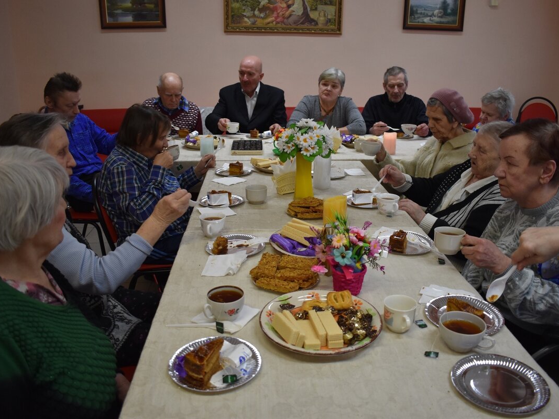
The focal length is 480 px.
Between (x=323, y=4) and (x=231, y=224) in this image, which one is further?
(x=323, y=4)

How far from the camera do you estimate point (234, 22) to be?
554cm

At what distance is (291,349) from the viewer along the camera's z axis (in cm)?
116

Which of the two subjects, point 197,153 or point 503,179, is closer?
point 503,179

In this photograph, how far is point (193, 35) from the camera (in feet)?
18.3

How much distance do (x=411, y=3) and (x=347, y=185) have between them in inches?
150

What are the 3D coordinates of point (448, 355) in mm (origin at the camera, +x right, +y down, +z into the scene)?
(421, 364, 1186)

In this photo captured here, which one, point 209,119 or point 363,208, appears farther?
point 209,119

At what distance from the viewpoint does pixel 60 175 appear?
129 cm

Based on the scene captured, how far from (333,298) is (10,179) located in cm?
87

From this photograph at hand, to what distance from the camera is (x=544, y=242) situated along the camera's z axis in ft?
4.47

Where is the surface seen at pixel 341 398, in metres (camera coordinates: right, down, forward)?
(0.13, 0.41, 1.04)

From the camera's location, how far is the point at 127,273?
1667 millimetres

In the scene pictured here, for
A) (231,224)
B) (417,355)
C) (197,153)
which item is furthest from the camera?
(197,153)

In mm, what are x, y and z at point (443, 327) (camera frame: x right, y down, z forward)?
(415, 298, 1208)

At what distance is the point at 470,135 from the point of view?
114 inches

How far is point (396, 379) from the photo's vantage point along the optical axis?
1093mm

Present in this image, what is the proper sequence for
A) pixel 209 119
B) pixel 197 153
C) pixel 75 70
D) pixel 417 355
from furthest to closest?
pixel 75 70 > pixel 209 119 > pixel 197 153 > pixel 417 355

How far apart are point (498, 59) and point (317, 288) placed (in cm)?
547

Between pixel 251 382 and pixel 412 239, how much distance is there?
41.6 inches

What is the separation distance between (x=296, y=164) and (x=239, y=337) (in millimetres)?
1259

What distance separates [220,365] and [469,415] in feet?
1.82

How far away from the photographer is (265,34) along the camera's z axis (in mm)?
5616
